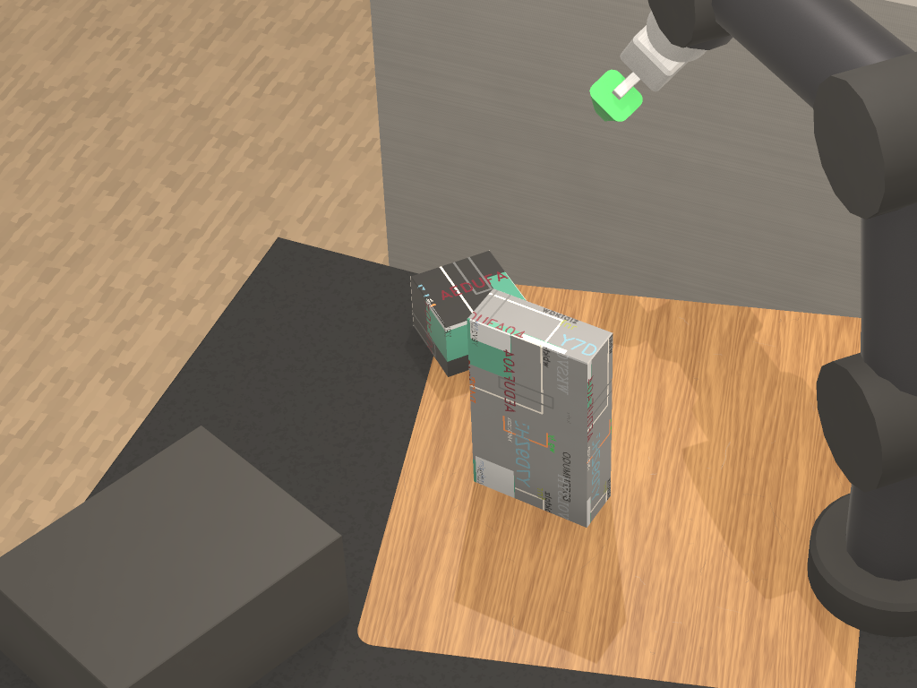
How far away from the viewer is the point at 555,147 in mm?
2094

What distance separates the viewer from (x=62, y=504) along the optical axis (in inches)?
117.56

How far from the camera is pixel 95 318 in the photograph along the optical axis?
10.631 feet

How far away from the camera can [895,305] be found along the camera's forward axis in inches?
58.60

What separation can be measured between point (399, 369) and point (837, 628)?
1.361 feet

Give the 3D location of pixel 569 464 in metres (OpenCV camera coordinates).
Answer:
(0.079, 0.086, 1.694)

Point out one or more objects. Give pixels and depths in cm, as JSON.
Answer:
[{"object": "box", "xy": [541, 406], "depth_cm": 167.0}]

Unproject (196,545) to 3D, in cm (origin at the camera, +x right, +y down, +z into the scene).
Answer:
(-18.0, 13.8, 161.9)

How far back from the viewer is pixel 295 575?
5.269 feet

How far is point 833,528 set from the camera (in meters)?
1.675

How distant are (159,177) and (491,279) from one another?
168.4 centimetres

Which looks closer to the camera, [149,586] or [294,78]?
[149,586]

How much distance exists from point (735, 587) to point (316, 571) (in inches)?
11.90

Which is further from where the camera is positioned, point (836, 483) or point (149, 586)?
point (836, 483)

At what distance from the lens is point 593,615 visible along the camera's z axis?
1669 mm

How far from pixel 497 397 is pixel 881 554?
29.2cm

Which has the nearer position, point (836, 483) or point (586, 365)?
point (586, 365)

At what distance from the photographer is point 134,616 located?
1.574 m
